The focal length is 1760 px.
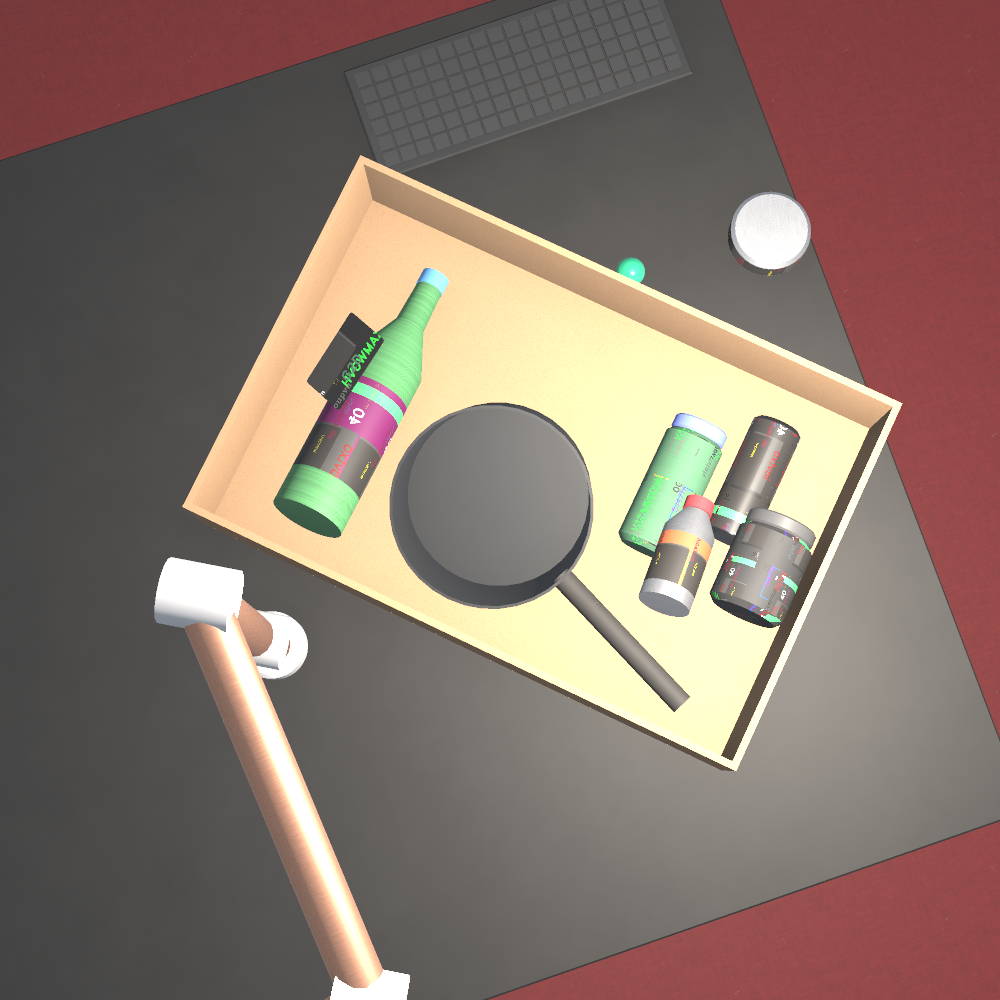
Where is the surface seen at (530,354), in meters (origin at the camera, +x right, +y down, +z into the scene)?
(0.033, -0.155, 1.882)

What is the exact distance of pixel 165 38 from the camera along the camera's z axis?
2785 mm

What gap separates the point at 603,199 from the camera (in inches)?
75.17

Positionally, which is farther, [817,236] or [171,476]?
[817,236]

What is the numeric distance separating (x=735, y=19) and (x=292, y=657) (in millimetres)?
1464

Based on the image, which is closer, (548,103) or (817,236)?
(548,103)

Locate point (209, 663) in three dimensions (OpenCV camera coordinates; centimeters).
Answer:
(-22.6, 12.7, 137.0)

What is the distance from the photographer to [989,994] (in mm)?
2564

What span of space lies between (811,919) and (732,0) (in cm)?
142.1

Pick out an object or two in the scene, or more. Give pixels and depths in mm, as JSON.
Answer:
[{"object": "pot", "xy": [505, 520], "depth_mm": 1830}, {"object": "can", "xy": [769, 233], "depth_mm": 1866}]

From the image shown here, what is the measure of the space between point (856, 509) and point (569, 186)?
0.464m

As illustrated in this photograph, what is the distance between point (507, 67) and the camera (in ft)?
6.279

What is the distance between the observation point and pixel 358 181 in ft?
5.922

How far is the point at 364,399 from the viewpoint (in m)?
1.774

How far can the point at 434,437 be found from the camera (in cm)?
182.5

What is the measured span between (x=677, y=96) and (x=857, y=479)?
47.9 centimetres

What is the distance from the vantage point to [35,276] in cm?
190.1

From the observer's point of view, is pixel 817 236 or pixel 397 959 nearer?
pixel 397 959
